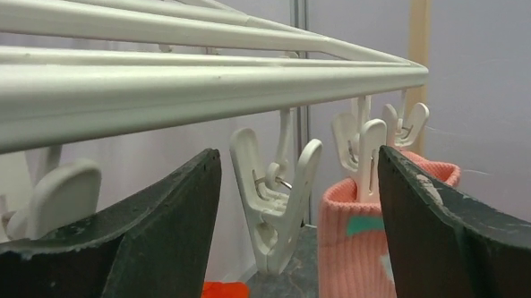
<question>Cropping away the upper part of the picture bit by bit, which of the pink sock near (356, 285) or the dangling white clip near (406, 124) is the last to remain?</question>
<answer>the pink sock</answer>
<question>Would rotating the camera to the right push the dangling white clip near (406, 124) further from the centre of view?</question>
<answer>no</answer>
